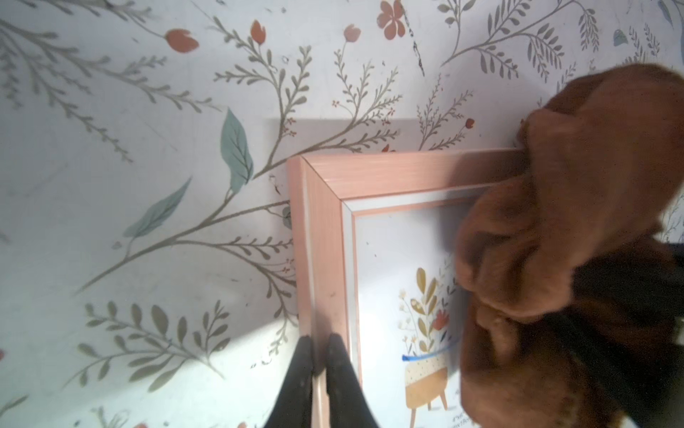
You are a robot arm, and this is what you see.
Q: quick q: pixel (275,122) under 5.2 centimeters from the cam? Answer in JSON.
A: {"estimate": false}
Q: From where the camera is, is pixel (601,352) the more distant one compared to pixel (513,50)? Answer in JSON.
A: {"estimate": false}
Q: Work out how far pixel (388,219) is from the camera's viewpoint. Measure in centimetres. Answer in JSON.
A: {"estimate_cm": 11.0}
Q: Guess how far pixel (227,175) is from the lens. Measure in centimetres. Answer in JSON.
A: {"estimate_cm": 9.4}
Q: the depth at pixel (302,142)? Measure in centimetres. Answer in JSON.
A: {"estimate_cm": 10.4}
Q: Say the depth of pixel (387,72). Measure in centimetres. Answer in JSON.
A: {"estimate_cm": 10.7}
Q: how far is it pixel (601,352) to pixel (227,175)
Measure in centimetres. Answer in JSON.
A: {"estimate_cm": 16.3}
